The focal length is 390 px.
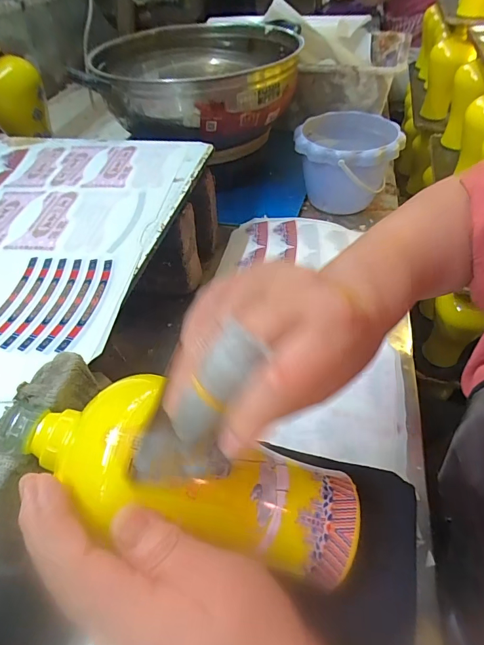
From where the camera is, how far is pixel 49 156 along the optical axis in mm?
525

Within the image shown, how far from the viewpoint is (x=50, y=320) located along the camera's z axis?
1.049 feet

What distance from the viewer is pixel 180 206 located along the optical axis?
0.44 meters

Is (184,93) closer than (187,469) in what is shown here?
No

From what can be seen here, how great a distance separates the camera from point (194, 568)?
0.571 feet

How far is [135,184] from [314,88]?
0.53 metres

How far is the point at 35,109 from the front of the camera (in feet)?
2.01

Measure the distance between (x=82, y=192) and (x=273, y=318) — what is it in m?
0.38

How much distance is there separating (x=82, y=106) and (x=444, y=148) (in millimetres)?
936

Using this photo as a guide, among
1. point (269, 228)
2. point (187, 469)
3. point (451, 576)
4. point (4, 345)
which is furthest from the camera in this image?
point (269, 228)

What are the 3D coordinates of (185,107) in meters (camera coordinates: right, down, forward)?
(-0.076, -0.291, 0.530)

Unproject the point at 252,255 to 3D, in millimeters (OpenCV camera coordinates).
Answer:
(15, -98, 579)

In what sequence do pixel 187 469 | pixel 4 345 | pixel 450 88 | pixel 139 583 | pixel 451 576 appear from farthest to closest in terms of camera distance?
1. pixel 450 88
2. pixel 4 345
3. pixel 451 576
4. pixel 187 469
5. pixel 139 583

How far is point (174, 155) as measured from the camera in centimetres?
51.1

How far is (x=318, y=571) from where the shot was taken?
0.723 ft

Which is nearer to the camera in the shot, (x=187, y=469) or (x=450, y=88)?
(x=187, y=469)

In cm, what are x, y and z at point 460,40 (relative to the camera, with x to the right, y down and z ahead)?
(56.7, -73.2, 101.4)

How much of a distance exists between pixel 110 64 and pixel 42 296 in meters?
0.68

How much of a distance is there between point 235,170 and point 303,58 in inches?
11.01

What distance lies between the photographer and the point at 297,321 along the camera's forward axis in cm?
16.9

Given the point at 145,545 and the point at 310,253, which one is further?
the point at 310,253

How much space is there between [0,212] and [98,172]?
4.74 inches

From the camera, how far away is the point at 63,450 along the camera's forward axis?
21.6 centimetres
